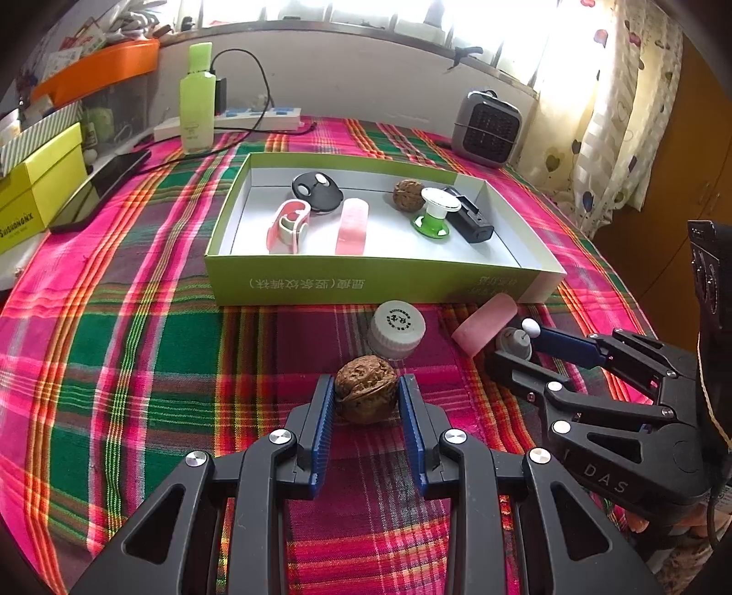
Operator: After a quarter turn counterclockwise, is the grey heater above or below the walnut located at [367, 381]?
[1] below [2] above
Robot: [2]
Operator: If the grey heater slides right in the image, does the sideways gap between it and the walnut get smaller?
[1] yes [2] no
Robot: [2]
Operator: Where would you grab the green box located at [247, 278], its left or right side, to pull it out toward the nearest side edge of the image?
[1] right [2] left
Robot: [2]
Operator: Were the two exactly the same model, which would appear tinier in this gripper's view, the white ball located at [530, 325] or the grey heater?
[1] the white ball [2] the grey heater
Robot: [2]
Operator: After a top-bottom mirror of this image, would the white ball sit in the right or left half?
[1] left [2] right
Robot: [2]
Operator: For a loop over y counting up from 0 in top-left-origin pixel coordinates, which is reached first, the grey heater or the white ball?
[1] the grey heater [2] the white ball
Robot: [1]
